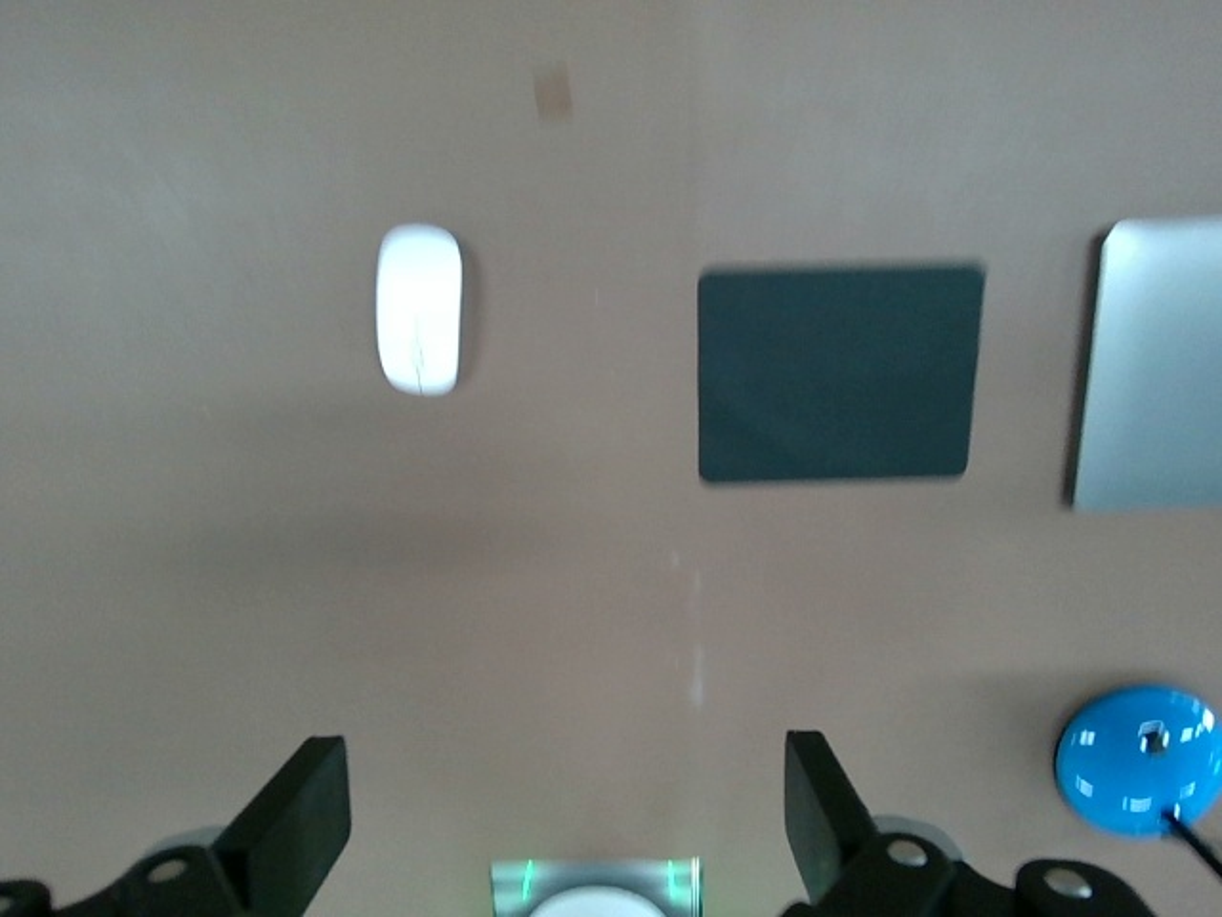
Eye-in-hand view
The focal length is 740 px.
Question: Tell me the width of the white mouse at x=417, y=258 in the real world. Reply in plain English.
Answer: Around 6.1 centimetres, I'd say.

